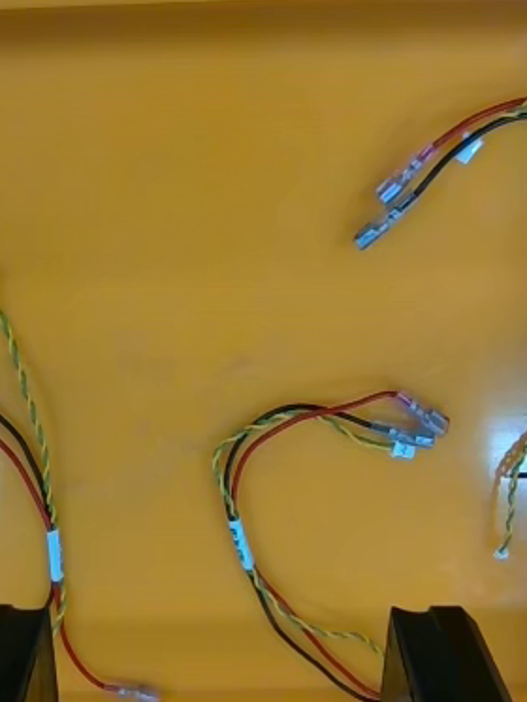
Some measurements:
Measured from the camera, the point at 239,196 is 21.7 centimeters away.
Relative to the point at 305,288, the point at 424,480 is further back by 3.9 centimeters.
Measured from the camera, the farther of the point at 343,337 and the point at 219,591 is the point at 219,591.
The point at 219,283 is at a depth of 23.0 centimeters.
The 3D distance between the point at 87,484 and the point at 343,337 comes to 10.4 centimeters.
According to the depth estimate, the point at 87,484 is 26.5 centimeters from the camera.
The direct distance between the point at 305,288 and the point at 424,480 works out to 8.7 centimeters.
